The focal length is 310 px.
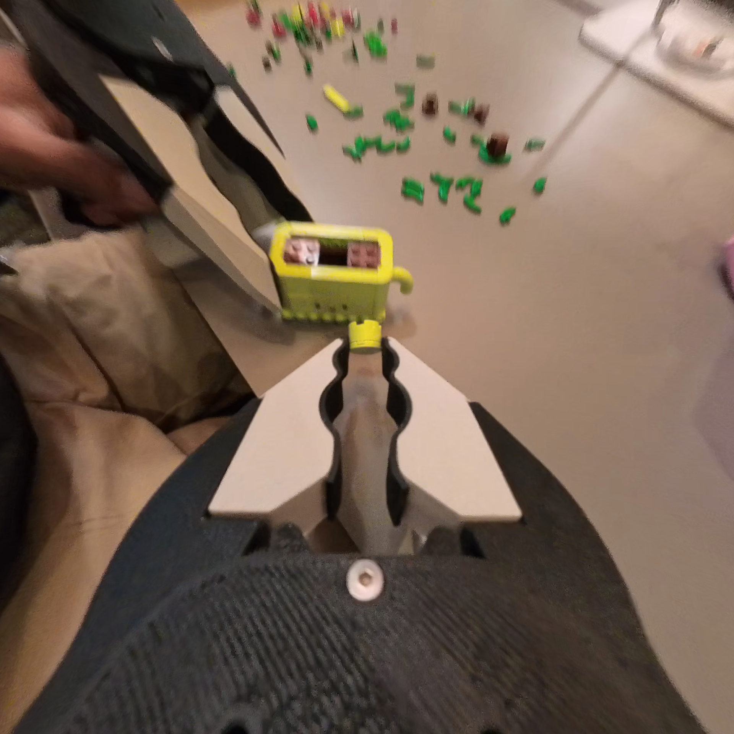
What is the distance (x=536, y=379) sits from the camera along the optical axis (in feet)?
0.612

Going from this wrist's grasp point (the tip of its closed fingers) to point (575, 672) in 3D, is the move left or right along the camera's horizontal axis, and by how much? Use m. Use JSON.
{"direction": "right", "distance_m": 0.028}

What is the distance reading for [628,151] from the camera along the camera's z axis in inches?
11.14

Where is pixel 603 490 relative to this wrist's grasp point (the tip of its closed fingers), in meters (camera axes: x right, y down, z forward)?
(0.125, 0.080, 0.010)

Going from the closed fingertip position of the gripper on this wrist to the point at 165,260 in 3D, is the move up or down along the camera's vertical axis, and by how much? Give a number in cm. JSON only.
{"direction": "up", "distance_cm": 4.2}

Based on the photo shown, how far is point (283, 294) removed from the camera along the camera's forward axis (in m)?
0.166

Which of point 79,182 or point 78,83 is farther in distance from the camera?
point 79,182

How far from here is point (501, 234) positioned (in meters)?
0.232

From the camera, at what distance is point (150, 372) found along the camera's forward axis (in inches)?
10.50

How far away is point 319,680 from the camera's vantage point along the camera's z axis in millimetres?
40

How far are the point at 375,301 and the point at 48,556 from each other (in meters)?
0.223

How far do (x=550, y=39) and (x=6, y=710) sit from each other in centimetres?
69.6

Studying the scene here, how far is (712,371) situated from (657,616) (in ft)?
0.497

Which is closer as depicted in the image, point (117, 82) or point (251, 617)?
point (251, 617)

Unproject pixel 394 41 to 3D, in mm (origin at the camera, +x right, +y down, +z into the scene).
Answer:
(29, -350, 331)

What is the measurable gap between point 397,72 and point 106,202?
0.995 ft

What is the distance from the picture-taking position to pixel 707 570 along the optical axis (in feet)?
0.494

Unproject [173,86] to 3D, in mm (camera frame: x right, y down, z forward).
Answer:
(-93, -134, 147)

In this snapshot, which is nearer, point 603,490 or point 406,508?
point 406,508

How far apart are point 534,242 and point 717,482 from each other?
0.593 ft

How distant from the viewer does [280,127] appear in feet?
0.863

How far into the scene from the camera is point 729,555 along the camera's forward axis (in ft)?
0.505

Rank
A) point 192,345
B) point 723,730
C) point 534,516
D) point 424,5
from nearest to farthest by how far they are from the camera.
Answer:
point 534,516, point 723,730, point 192,345, point 424,5

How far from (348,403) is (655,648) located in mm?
177

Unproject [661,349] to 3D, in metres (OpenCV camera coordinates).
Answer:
(0.192, -0.011, 0.201)

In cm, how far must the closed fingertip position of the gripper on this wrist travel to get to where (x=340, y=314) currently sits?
3.4

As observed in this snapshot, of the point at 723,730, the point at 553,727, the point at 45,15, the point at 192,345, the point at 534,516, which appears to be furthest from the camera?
the point at 192,345
